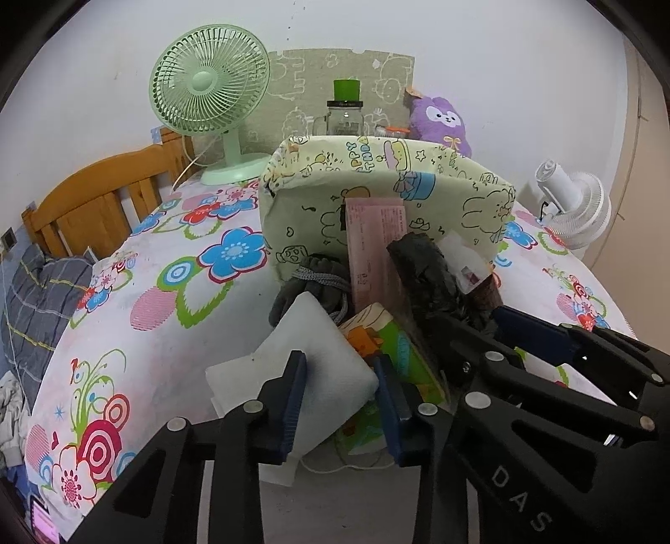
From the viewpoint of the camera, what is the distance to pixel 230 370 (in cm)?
13.5

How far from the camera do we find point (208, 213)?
0.332 metres

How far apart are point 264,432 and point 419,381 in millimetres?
75

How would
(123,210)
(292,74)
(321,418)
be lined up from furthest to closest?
1. (123,210)
2. (292,74)
3. (321,418)

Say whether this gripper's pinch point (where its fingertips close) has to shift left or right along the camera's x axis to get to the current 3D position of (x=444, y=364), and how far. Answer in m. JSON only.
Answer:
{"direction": "right", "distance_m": 0.055}

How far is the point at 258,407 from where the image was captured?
0.075m

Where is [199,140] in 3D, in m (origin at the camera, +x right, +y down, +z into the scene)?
(-0.353, -0.389, 0.507)

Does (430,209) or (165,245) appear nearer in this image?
(430,209)

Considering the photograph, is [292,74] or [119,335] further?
[292,74]

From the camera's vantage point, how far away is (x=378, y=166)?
27.9cm

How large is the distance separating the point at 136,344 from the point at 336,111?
491mm

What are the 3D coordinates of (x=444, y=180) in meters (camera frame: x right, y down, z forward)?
(0.072, -0.075, 0.151)

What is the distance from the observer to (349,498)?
0.339 ft

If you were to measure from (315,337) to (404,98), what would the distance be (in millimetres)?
650

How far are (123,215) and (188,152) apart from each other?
0.333m

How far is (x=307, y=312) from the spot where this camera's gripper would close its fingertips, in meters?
0.031

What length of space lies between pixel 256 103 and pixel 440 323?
0.449 m

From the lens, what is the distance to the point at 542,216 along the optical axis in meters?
0.573

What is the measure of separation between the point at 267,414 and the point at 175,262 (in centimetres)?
25.2

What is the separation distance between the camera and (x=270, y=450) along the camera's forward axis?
6.3cm

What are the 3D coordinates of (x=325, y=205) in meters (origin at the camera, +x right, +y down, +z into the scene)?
(-0.008, -0.056, 0.159)

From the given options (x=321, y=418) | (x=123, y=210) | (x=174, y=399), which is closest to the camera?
(x=321, y=418)

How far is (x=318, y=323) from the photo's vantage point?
0.134m

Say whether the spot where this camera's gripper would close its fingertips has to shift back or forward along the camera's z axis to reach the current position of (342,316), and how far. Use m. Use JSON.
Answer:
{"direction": "forward", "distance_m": 0.028}

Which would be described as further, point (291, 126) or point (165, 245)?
point (291, 126)

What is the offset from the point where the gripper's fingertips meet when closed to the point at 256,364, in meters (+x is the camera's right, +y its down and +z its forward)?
(-0.045, 0.006, 0.006)

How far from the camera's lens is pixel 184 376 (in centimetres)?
15.4
